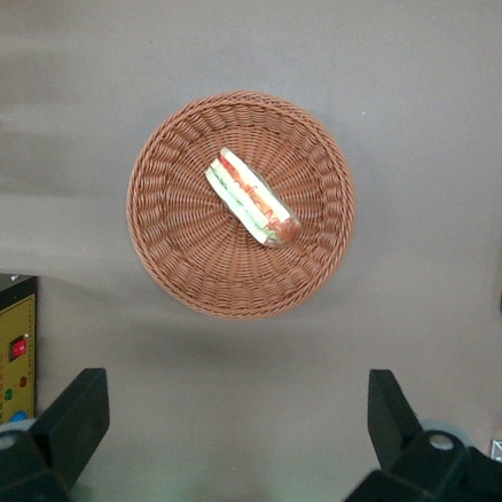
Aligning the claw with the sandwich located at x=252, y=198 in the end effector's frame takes 0.5 inches to the left and 1.3 inches up.
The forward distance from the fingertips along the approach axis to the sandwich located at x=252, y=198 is 14.6 inches.
